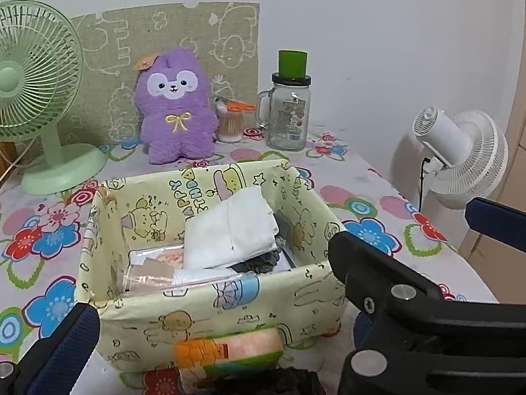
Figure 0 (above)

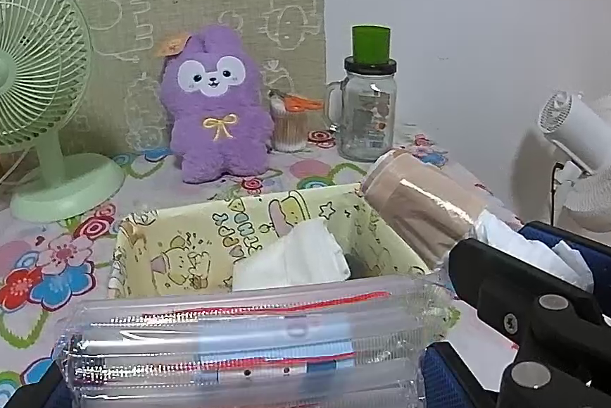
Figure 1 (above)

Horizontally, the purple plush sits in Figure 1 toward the left.
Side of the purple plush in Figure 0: left.
